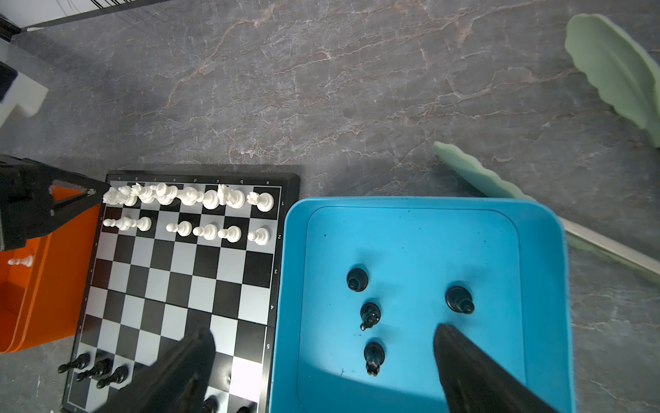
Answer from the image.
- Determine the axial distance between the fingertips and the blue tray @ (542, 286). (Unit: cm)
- approximately 5.0cm
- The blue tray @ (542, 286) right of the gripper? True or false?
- true
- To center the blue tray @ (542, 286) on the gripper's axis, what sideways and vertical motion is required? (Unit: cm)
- right 14.6cm, then down 2.5cm
